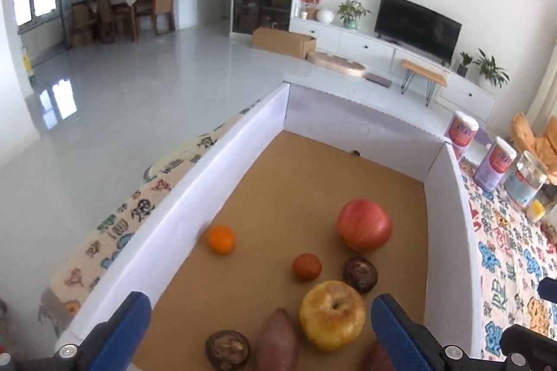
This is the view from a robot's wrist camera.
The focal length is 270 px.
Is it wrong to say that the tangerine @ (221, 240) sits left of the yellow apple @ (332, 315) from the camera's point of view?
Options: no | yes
no
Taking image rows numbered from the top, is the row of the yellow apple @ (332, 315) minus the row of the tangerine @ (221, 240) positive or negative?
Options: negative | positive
positive
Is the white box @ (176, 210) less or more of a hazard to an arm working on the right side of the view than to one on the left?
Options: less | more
less
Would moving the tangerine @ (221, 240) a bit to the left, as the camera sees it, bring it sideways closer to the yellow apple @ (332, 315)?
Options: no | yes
no
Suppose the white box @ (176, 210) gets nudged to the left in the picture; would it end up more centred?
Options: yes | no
no
